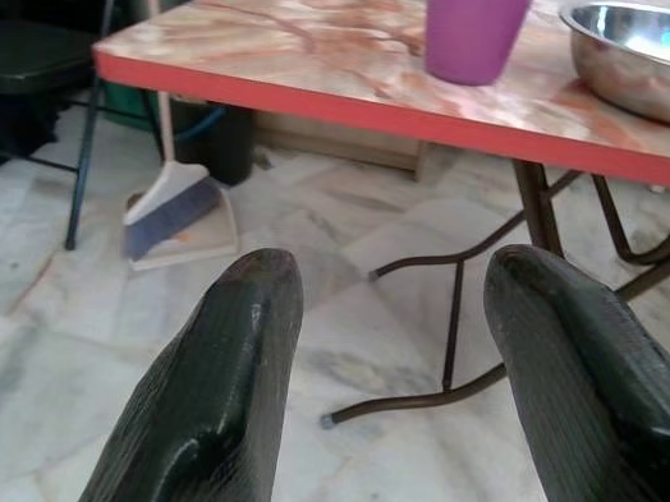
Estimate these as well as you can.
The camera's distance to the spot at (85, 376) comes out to 102.3 centimetres.
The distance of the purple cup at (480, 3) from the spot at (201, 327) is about 30.6 centimetres.
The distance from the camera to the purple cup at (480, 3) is 30.7 centimetres.
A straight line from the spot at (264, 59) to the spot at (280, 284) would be 30.3 centimetres long.
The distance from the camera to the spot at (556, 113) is 31.6 centimetres.
